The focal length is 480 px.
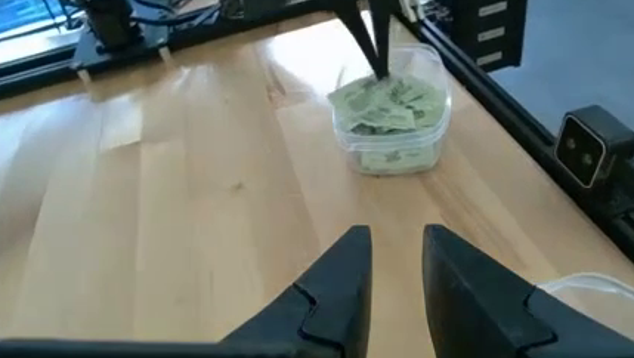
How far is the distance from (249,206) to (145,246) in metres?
0.089

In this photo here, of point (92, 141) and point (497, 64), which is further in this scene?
point (497, 64)

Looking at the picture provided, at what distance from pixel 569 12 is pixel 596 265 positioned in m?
2.381

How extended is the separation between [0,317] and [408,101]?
36.7cm

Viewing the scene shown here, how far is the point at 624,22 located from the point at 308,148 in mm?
2272

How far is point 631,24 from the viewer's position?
2.074 meters

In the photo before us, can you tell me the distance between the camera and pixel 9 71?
26.30 inches

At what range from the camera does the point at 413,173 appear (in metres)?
0.405

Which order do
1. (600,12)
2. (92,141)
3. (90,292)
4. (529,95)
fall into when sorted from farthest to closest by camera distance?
1. (600,12)
2. (529,95)
3. (92,141)
4. (90,292)

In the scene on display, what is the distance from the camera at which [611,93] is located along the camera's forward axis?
1.734 metres

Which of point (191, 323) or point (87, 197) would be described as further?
point (87, 197)

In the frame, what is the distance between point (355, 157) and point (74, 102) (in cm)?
39.4

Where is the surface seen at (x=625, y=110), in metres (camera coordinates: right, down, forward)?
(1.110, -0.247, 1.655)

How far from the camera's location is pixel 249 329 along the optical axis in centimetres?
6.2

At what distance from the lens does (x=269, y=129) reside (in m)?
0.489

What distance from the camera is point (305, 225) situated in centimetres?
38.2

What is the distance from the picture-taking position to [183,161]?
47.4cm

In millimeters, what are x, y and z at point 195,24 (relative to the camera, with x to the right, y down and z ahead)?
(-168, -214, 662)

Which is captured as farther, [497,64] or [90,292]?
[497,64]

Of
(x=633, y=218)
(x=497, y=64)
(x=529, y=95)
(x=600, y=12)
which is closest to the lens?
(x=633, y=218)

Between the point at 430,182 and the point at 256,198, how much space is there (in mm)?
149

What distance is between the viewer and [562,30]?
2139 millimetres

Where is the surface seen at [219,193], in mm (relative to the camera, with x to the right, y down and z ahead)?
(-86, 12, 430)
